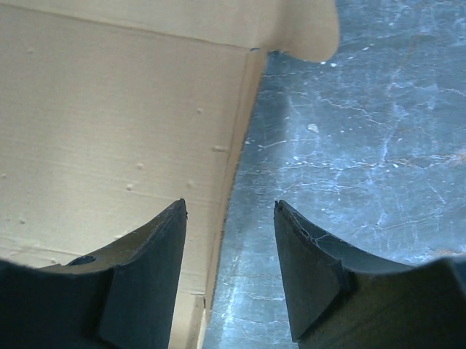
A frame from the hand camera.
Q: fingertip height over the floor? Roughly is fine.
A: I'd estimate 8 cm.
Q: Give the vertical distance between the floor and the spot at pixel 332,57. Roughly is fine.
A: Its height is 0 cm.
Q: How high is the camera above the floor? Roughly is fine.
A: It's 21 cm up.
